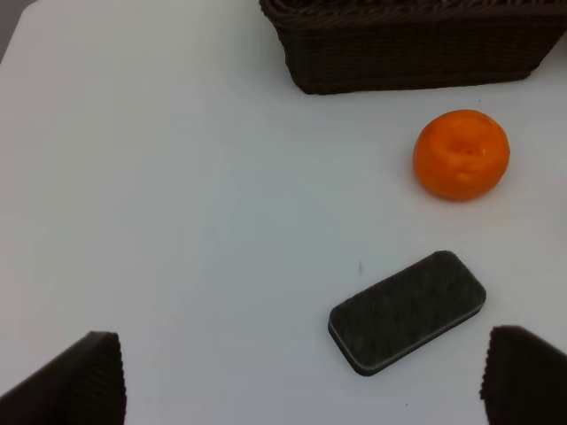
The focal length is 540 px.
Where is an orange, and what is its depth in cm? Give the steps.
Location: (462, 152)
Endpoints: (413, 155), (509, 155)
Apparent size = 509 - 413 = 96 px
True size ≈ 7.4 cm
Distance from the camera = focal length * true size / apparent size = 540 * 7.4 / 96 = 41.6 cm
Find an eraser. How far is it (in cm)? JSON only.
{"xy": [408, 310], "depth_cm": 37.9}
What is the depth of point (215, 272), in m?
0.414
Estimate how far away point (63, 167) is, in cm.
47.1
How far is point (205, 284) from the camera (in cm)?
40.8
